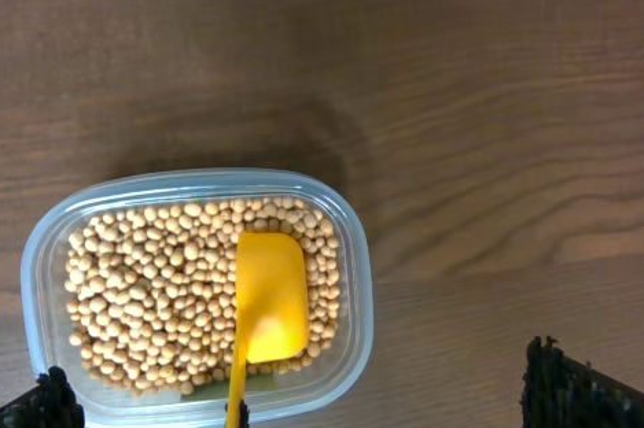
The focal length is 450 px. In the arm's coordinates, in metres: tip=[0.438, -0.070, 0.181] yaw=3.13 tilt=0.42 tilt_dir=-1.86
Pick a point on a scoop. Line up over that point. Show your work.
Scoop: pixel (269, 261)
Going straight down, the gripper lands at: (255, 309)
Offset right in the image ≈ 0.007 m
Offset up in the image ≈ 0.022 m
Image right, in the arm's axes = (cos(yaw), sin(yaw)) = (cos(3.13), sin(3.13)) = (-1.000, 0.012)
Image up, in the arm's axes = (-sin(yaw), cos(yaw)) = (-0.012, -1.000)
Move = offset right × image right + offset up × image up = 0.007 × (-1.000, 0.012) + 0.022 × (-0.012, -1.000) = (-0.007, -0.022) m
Goal = tip + move = (0.438, -0.070) + (-0.007, -0.022) = (0.431, -0.092) m
Distance to move = √((-0.007)² + (-0.022)²) = 0.023 m
Lined up before moving (within 0.02 m)? 0.023 ≥ 0.02, so no
